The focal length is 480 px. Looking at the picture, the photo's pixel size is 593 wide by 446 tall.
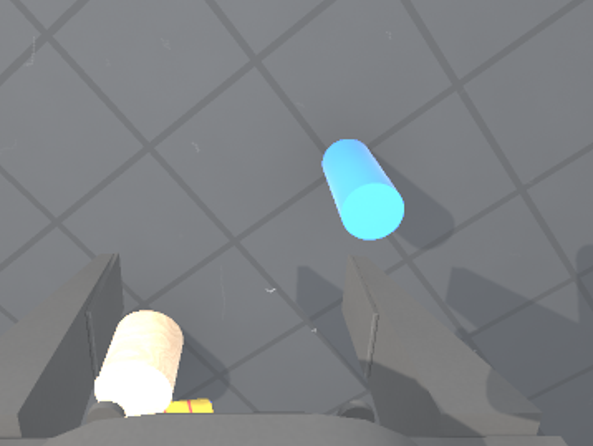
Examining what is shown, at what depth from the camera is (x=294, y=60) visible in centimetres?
18.6

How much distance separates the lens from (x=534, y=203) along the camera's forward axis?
0.224m

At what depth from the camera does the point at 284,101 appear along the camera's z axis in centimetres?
19.3

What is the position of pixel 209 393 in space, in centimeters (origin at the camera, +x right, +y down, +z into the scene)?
(-4.8, 9.2, 26.1)

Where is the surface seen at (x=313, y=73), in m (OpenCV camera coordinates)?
(0.006, -0.060, 0.189)

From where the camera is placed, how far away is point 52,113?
0.187 metres

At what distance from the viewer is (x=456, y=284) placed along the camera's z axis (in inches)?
9.46

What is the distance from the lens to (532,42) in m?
0.191

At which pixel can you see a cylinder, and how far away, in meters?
[361, 191], 0.159 meters

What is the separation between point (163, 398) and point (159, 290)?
48 millimetres

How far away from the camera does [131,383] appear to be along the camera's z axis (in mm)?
208

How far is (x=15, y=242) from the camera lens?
21.2 centimetres
